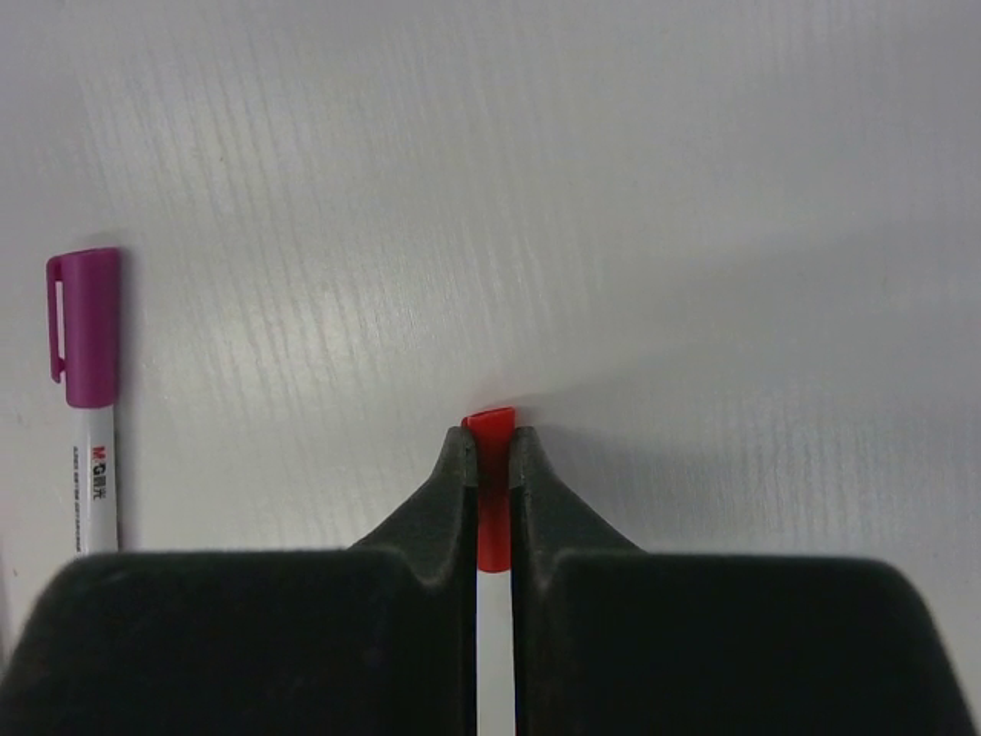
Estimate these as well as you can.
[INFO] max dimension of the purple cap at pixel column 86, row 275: 4.1 cm
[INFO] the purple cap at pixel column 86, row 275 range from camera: 15.0 cm
